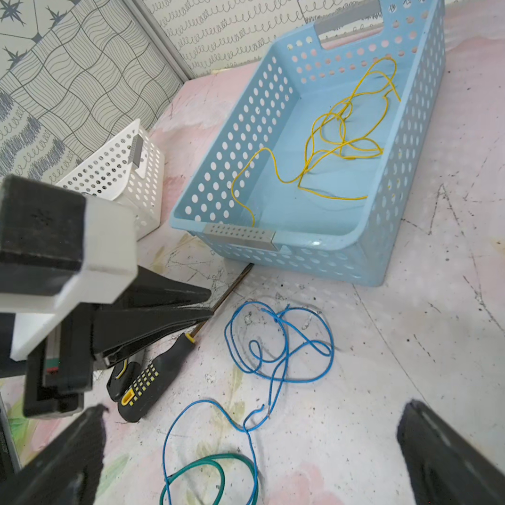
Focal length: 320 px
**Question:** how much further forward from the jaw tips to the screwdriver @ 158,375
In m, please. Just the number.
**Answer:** 0.159

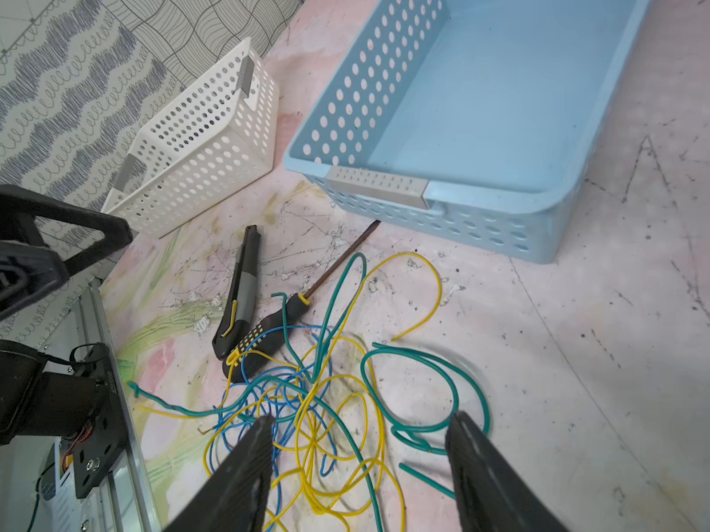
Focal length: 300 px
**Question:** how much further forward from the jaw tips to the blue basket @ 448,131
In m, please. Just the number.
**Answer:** 0.239

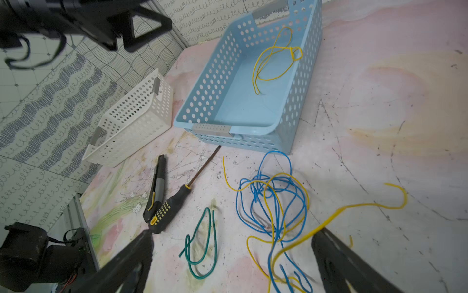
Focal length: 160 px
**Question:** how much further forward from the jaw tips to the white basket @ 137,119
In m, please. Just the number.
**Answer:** 0.341

